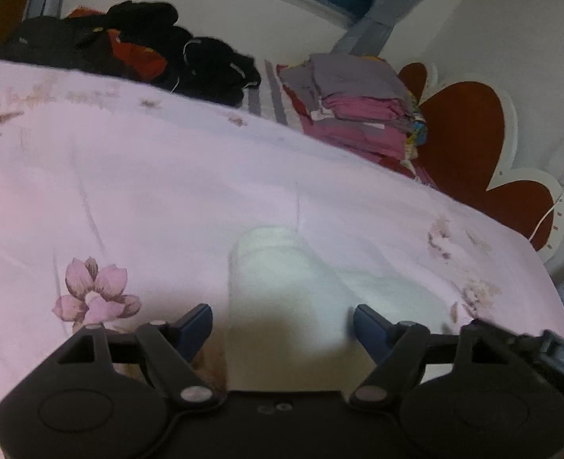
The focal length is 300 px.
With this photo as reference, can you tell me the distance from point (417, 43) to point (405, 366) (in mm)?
2002

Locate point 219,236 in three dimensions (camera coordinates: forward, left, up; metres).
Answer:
(0.204, 0.044, -0.005)

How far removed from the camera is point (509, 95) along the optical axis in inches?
35.34

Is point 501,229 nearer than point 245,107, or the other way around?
point 501,229

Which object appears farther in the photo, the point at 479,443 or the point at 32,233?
the point at 32,233

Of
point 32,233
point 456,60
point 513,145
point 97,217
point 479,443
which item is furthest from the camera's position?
point 456,60

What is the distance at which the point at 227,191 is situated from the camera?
0.24m

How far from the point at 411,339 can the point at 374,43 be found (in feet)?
5.97

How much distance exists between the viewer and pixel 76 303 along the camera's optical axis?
12.7 cm

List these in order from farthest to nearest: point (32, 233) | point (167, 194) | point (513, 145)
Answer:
point (513, 145), point (167, 194), point (32, 233)

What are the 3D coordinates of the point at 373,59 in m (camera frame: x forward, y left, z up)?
(1.342, -0.485, 0.909)

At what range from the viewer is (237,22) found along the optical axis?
131.5cm

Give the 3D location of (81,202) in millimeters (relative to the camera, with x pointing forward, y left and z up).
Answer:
(163, 133, 19)

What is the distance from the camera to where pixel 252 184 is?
25.5 cm

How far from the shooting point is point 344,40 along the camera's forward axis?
56.54 inches

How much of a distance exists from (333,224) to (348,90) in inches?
42.35

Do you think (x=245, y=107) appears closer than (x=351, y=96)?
Yes

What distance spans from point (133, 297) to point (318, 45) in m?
1.75

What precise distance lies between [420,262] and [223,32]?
1.60 m

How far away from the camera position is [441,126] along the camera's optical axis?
4.025ft

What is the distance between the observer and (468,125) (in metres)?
1.09

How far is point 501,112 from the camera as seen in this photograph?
3.025ft

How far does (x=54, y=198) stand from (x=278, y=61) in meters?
1.67
